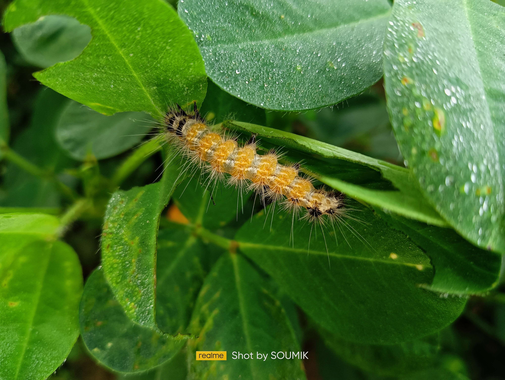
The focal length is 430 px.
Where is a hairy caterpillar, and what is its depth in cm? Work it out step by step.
Pixel: (250, 166)
Edges: (163, 119), (341, 215)
Apparent size = √((341 − 163)² + (215 − 119)²) = 202 px
Actual size ≈ 3.8 cm
Distance = focal length × actual size / apparent size = 430 × 3.8 / 202 = 8.1 cm
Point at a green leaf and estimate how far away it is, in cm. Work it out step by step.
Pixel: (352, 275)
Edges: (241, 228), (453, 319)
Apparent size = √((453 − 241)² + (319 − 228)²) = 231 px
Actual size ≈ 3.7 cm
Distance = focal length × actual size / apparent size = 430 × 3.7 / 231 = 6.9 cm
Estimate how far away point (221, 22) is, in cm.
5.9
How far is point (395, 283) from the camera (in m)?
0.064
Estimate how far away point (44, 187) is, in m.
0.109
